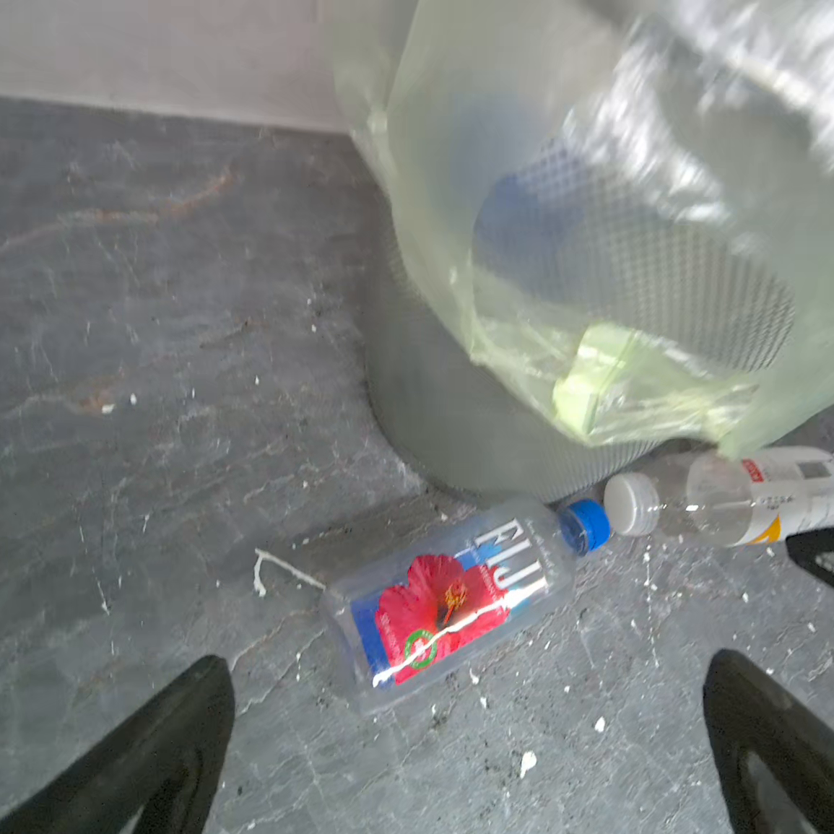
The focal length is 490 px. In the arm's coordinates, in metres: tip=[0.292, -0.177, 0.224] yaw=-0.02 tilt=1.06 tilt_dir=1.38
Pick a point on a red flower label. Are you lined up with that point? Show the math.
Red flower label: at (450, 600)
Going straight down, the gripper lands at: (364, 726)
Offset right in the picture ≈ 0.030 m
Offset up in the picture ≈ 0.048 m
Picture right, in the arm's axes = (cos(yaw), sin(yaw)) = (cos(-0.02), sin(-0.02)) = (1.000, -0.020)
Picture up, in the arm's axes = (-sin(yaw), cos(yaw)) = (0.020, 1.000)
Move = offset right × picture right + offset up × picture up = 0.030 × (1.000, -0.020) + 0.048 × (0.020, 1.000) = (0.031, 0.047) m
New position = tip + move = (0.292, -0.177) + (0.031, 0.047) = (0.323, -0.130) m
Distance to move = √(0.031² + 0.047²) = 0.056 m
Lined up (within 0.02 m)? 0.056 ≥ 0.02, so no
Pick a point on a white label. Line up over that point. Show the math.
White label: at (762, 497)
Going straight down, the gripper lands at: (364, 726)
Offset right in the picture ≈ 0.248 m
Offset up in the picture ≈ 0.123 m
Picture right, in the arm's axes = (cos(yaw), sin(yaw)) = (cos(-0.02), sin(-0.02)) = (1.000, -0.020)
Picture up, in the arm's axes = (-sin(yaw), cos(yaw)) = (0.020, 1.000)
Move = offset right × picture right + offset up × picture up = 0.248 × (1.000, -0.020) + 0.123 × (0.020, 1.000) = (0.250, 0.118) m
New position = tip + move = (0.292, -0.177) + (0.250, 0.118) = (0.542, -0.059) m
Distance to move = √(0.250² + 0.118²) = 0.276 m
Lined up already (within 0.02 m)? 0.276 ≥ 0.02, so no
